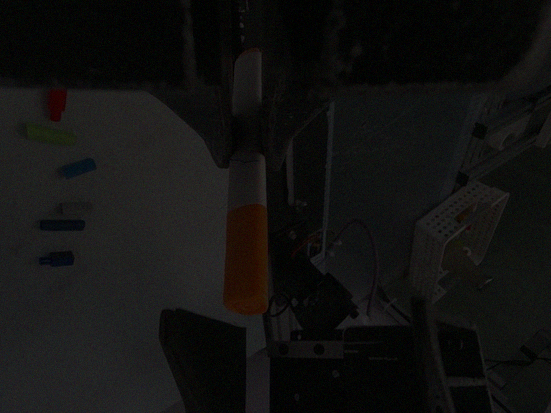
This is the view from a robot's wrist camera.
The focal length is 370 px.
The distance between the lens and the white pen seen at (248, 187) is 114 mm.
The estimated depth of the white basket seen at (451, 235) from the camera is 811 mm.
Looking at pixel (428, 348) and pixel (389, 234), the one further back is pixel (389, 234).
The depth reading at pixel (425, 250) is 886 mm.
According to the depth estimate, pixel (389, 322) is 894 mm from the camera.
